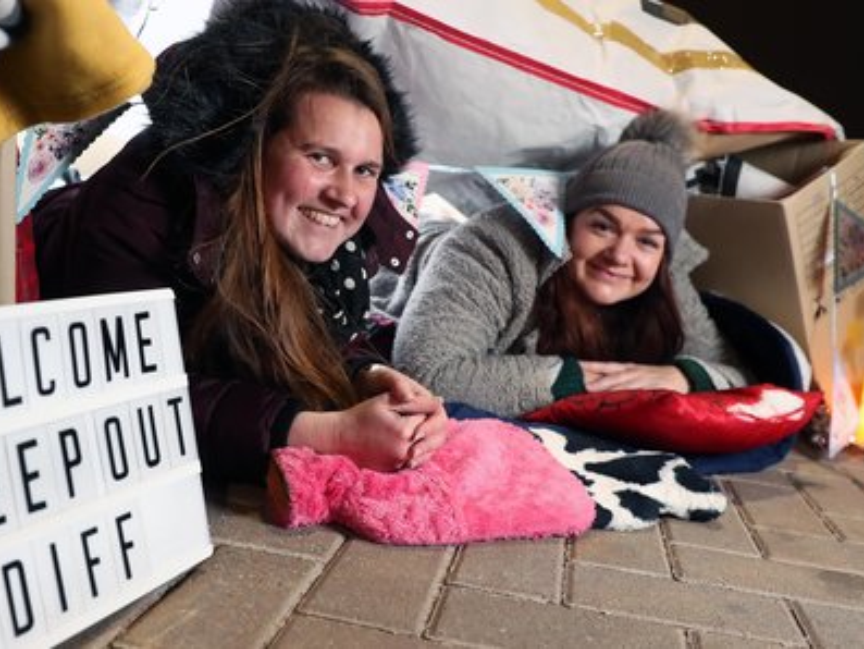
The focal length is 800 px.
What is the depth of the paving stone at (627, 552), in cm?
109.2
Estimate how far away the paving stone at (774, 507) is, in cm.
134.5
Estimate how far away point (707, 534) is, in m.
1.186
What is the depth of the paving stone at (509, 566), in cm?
100.5
